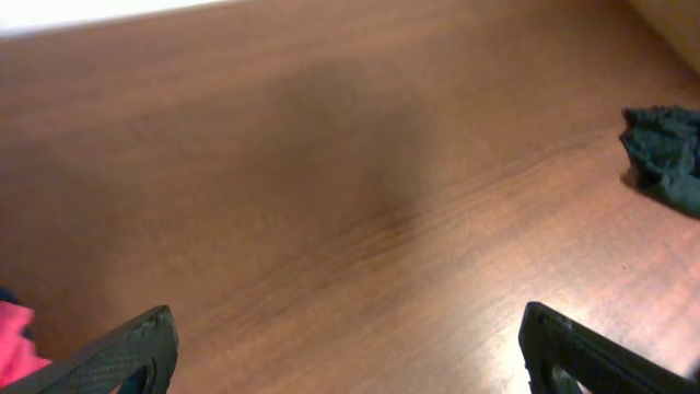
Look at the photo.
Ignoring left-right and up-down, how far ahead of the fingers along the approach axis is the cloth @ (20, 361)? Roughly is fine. 4 inches.
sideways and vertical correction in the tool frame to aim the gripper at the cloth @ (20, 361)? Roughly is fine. Left by 9 inches; down by 5 inches.
